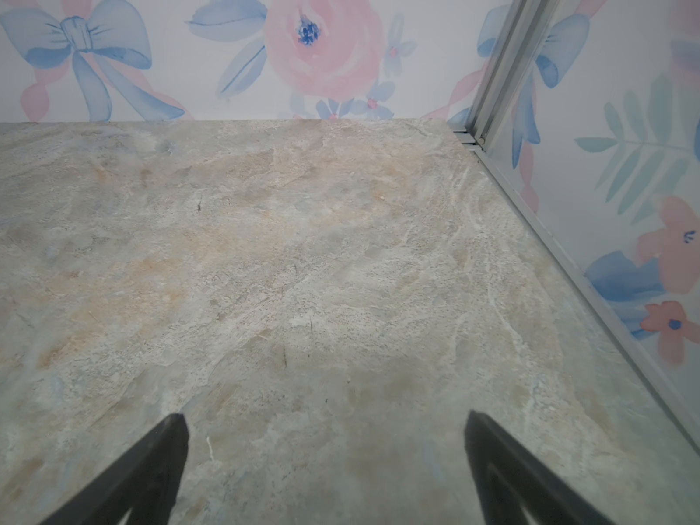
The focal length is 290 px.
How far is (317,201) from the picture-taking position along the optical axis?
11.33 inches

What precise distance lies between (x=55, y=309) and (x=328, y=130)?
0.319 metres

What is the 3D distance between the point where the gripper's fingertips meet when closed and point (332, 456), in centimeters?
8.3

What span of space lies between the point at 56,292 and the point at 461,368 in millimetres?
289

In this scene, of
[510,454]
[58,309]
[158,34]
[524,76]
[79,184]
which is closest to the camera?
[510,454]

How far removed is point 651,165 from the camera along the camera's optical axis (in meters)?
0.274

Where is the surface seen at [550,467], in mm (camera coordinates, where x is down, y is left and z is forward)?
(107, -111, 174)

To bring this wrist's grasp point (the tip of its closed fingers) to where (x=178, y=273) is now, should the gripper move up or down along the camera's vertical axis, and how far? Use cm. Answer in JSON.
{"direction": "up", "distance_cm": 4.3}

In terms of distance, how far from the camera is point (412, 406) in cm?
18.3

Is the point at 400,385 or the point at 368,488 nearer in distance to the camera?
the point at 368,488

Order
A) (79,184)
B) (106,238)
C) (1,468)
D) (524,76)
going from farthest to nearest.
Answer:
(524,76) → (79,184) → (106,238) → (1,468)

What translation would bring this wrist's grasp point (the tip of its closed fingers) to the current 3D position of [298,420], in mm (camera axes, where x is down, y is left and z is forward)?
(35, 22, 75)

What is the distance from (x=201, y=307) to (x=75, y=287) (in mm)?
95

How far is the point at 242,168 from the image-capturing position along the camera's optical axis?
307mm

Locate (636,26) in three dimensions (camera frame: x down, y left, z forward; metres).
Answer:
(-0.193, -0.248, 0.279)

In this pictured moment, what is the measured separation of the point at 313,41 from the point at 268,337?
33.5 centimetres

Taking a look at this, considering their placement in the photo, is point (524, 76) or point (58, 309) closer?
point (58, 309)

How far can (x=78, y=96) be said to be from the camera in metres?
0.335

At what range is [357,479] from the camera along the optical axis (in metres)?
0.156

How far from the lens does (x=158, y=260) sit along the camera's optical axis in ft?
0.731

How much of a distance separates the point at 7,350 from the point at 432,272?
299 mm

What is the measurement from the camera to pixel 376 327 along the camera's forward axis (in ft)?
0.696

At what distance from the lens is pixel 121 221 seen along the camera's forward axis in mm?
242

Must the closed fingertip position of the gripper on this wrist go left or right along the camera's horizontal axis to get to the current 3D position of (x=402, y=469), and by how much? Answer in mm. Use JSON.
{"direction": "right", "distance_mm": 37}

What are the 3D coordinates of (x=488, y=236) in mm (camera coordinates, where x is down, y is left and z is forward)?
(-22, -128, 285)

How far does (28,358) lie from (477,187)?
1.309 feet

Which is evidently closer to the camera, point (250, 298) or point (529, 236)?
point (250, 298)
